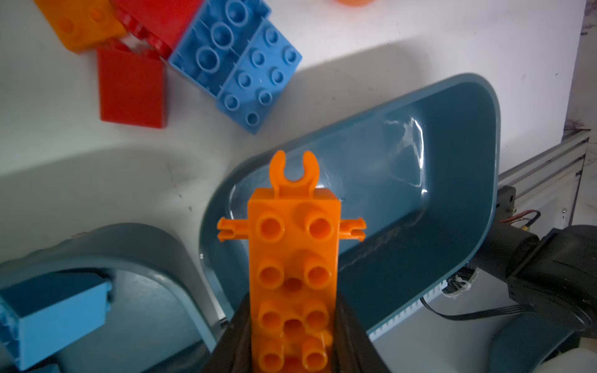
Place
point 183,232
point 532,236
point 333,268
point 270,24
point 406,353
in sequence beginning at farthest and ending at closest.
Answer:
point 406,353
point 532,236
point 183,232
point 270,24
point 333,268

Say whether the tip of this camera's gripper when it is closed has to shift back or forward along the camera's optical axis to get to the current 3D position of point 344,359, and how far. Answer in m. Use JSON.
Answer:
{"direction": "back", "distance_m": 0.028}

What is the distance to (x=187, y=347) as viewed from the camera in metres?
0.193

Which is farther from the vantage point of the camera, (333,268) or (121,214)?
(121,214)

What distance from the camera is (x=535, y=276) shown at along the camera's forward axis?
0.700 feet

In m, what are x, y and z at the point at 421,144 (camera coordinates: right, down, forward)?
(0.137, -0.041, 0.227)

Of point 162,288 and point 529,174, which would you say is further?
point 529,174

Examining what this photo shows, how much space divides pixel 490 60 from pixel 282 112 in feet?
0.849

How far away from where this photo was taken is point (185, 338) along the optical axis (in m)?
0.190

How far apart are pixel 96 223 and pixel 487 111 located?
30.5cm

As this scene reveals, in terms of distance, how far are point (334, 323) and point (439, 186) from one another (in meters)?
0.216

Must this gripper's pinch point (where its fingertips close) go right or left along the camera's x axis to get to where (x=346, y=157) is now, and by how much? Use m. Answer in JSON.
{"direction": "right", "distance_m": 0.051}

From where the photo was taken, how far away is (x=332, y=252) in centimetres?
7.4

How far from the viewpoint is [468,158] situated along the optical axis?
0.198 m

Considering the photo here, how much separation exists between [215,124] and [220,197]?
74 millimetres

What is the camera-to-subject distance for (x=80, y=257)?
93 mm

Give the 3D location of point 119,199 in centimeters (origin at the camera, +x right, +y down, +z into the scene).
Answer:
(-12.4, 1.0, 14.8)

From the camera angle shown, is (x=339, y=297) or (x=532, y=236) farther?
(x=532, y=236)

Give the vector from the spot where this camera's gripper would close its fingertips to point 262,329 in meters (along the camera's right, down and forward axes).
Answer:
(-0.010, -0.004, -0.022)

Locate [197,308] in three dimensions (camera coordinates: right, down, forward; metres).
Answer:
(-0.054, 0.065, 0.117)

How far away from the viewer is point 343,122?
122mm

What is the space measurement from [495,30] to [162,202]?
1.233 ft

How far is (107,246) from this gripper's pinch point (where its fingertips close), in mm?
97

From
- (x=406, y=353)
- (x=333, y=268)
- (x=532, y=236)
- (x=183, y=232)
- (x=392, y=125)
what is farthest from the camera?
(x=406, y=353)

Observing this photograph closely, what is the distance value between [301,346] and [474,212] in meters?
0.222

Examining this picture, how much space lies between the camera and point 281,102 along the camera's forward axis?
0.562ft

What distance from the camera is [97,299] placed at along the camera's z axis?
0.142m
